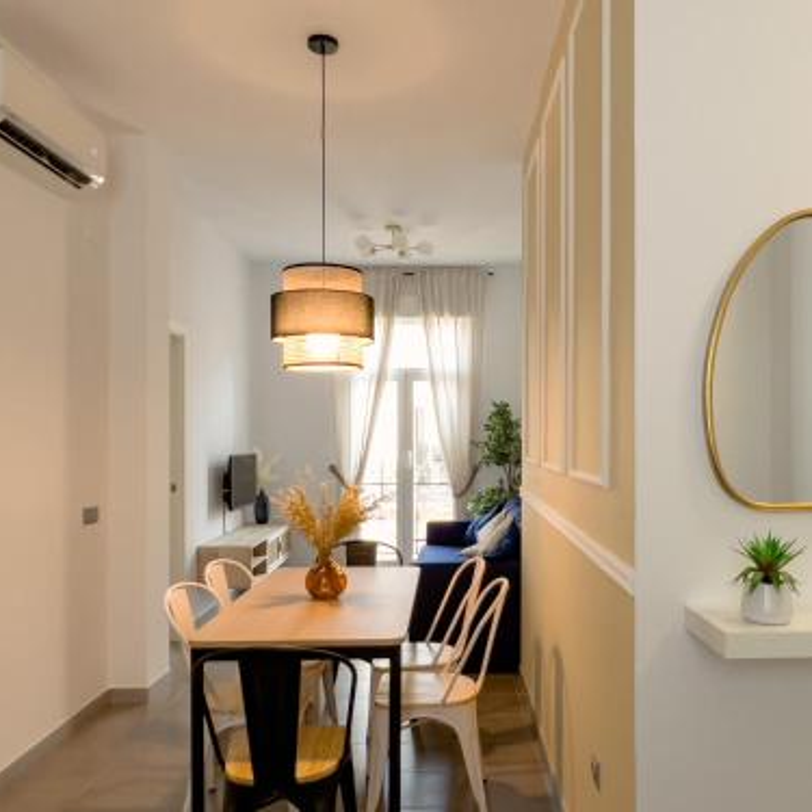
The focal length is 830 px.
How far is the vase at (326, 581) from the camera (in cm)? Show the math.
Edges: (328, 556), (328, 601)
Real size: about 17.9 cm
Apparent size = 601 - 556 = 45 px
Distance = focal length * real size / apparent size = 830 * 17.9 / 45 = 330.2 cm
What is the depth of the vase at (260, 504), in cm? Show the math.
Edges: (261, 488), (261, 524)
Real size: about 32.2 cm
Apparent size = 524 - 488 = 36 px
Distance = focal length * real size / apparent size = 830 * 32.2 / 36 = 742.4 cm
